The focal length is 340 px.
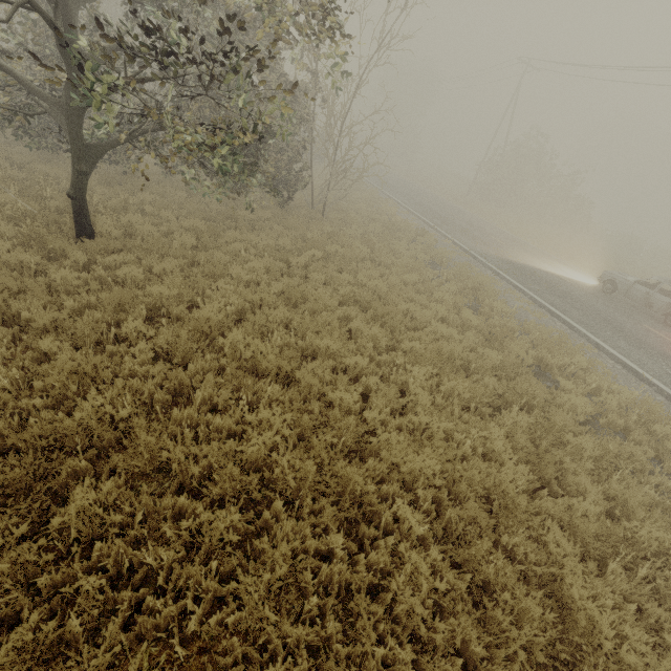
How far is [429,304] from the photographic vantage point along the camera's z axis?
9648 millimetres

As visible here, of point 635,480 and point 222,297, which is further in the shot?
point 222,297

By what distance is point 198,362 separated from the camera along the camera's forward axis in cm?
536

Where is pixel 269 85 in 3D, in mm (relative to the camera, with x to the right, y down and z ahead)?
(-2361, -9008, 12086)

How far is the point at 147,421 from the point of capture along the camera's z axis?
14.8 ft

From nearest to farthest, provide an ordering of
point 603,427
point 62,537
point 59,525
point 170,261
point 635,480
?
1. point 59,525
2. point 62,537
3. point 635,480
4. point 603,427
5. point 170,261

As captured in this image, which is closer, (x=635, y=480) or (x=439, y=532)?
(x=439, y=532)

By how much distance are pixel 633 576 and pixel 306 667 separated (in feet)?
14.5

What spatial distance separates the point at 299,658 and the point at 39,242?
8808mm

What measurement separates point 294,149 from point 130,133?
22.6 feet

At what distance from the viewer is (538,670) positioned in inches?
133

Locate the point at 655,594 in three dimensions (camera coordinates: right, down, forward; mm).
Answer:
(4043, 3275, 4234)

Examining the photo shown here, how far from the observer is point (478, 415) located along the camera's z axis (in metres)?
6.47

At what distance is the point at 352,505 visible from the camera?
423 centimetres

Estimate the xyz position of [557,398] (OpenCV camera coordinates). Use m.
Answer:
(4.61, 1.32, 6.97)

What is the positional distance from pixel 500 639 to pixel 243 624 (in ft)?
7.93

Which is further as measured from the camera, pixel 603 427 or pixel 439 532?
pixel 603 427

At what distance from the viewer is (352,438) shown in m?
5.09

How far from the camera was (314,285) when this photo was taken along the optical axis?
9117 millimetres

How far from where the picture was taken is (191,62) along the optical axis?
190 inches

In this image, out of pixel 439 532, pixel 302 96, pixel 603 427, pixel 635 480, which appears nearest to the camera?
pixel 439 532

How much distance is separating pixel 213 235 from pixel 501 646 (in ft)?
34.6
